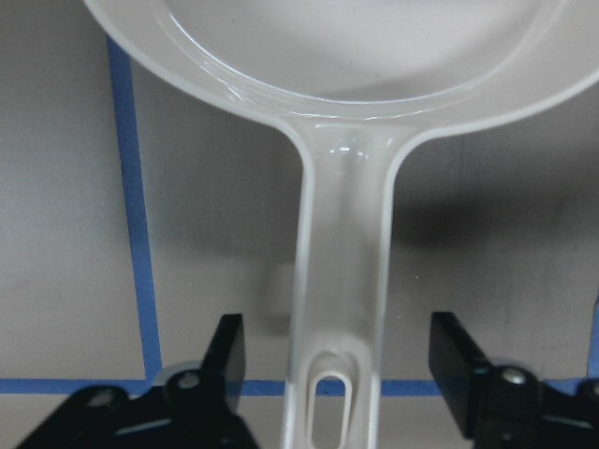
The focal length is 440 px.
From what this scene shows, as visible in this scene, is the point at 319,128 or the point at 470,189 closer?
the point at 319,128

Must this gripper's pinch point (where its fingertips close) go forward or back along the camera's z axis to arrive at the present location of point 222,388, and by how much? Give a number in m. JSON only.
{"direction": "back", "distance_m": 0.049}

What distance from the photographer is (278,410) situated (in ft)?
0.791

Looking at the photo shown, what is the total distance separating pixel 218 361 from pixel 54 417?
39mm

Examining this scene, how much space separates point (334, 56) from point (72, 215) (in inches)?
5.84

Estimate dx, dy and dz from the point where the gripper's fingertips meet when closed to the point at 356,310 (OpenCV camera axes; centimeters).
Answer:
(0.5, -0.9, -0.8)

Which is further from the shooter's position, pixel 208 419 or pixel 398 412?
pixel 398 412

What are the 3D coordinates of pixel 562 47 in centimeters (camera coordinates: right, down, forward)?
(10.5, -7.2, 17.9)

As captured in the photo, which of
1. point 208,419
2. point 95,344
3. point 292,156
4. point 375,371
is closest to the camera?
point 208,419

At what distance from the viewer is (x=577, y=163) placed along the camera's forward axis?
0.681 feet

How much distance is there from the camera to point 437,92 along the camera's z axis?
19.8cm

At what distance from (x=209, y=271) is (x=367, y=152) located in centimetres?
10.9

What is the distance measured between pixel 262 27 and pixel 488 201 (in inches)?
5.23

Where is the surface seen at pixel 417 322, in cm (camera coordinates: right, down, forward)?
(5.8, 5.1, 22.7)

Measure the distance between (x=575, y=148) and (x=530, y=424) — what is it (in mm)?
169

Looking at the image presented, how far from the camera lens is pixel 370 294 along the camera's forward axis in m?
0.151

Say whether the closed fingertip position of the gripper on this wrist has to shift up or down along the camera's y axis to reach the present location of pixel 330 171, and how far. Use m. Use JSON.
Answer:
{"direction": "up", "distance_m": 0.057}

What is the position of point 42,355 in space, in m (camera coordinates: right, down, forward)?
(-0.142, 0.072, 0.235)

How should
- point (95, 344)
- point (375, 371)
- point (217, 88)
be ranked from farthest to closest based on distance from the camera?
point (95, 344) > point (217, 88) > point (375, 371)

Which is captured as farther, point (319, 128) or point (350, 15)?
point (350, 15)

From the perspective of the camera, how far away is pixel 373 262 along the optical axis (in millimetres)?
152

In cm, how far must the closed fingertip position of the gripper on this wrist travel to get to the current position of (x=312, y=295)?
1.8

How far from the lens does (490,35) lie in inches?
7.55

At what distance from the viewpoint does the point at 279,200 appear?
0.701ft

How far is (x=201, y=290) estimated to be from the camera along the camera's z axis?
0.225m

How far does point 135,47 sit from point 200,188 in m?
0.074

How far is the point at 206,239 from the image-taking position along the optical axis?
0.718ft
